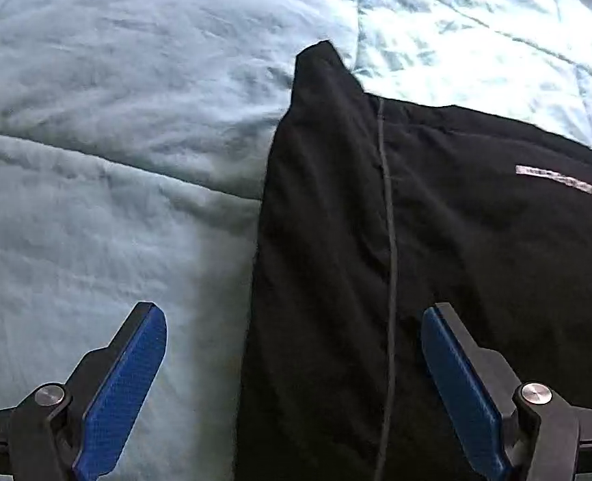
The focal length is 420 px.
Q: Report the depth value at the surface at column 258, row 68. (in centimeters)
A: ~36.0 cm.
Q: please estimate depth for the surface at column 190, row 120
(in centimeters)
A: ~32.6 cm.
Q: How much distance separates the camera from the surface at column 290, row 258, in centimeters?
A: ~25.0 cm.
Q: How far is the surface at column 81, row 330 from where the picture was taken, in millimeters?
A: ~257 mm.
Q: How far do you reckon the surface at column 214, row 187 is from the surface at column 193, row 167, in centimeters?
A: ~2.3 cm.
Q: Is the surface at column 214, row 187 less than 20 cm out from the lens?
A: No.
